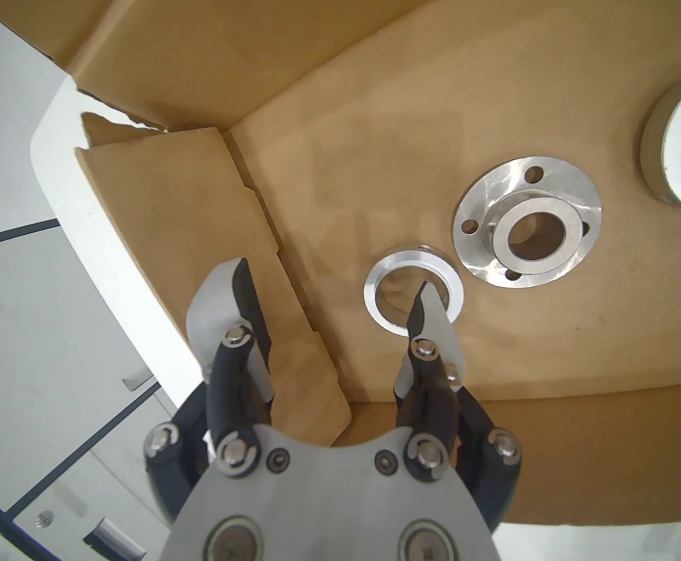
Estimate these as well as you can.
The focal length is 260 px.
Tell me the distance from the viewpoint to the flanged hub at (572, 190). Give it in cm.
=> It's about 9.4 cm away.
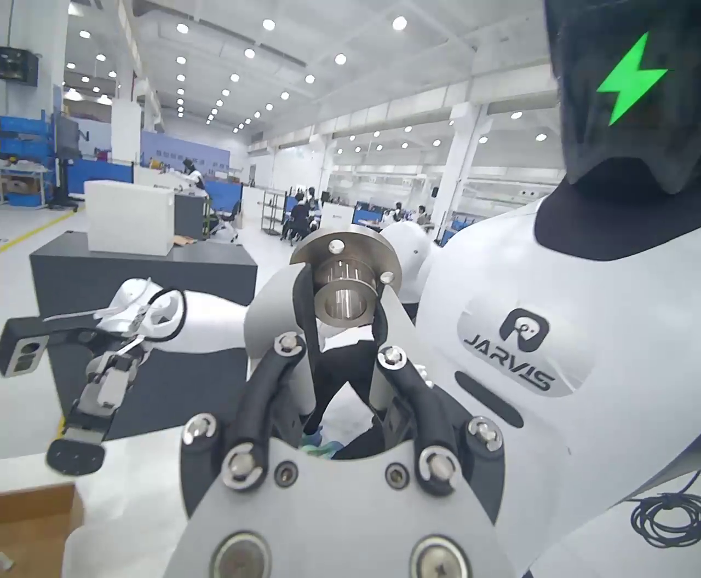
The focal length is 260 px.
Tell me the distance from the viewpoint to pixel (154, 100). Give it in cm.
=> It's about 576.8 cm away.
